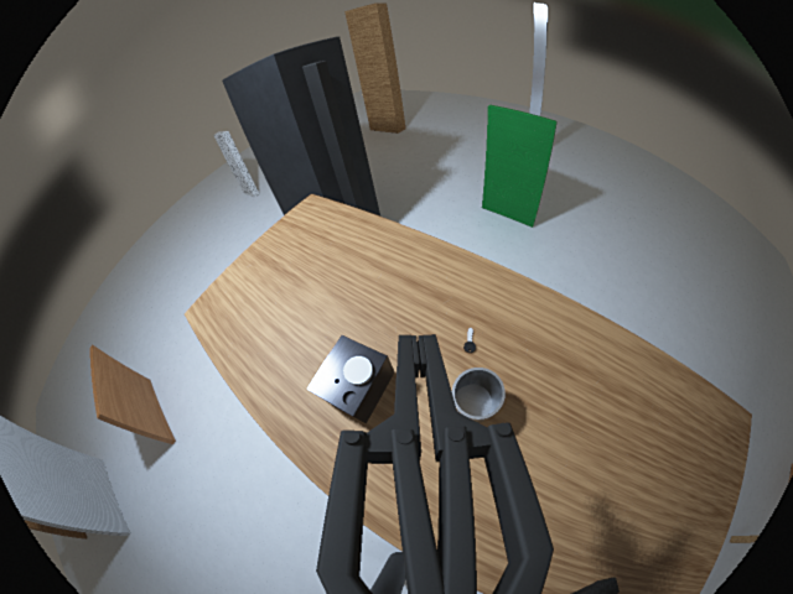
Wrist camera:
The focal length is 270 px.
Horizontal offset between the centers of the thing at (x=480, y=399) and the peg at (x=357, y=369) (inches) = 6 in
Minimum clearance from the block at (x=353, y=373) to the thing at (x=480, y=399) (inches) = 4 in
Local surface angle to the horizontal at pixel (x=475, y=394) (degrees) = 0 degrees
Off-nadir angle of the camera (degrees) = 35 degrees
